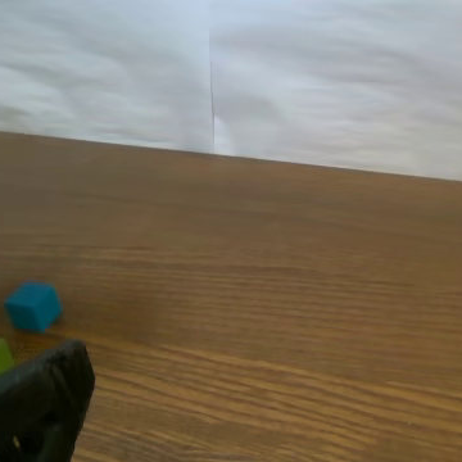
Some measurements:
Is the width of the blue cube located at (32, 303) smaller than 5.6 centimeters?
(A) Yes
(B) No
Answer:
(A) Yes
The camera is staying still. Which way should the blue cube located at (32, 303) move so it's centred from side to side in the photo?
(A) right
(B) left
Answer:
(A) right
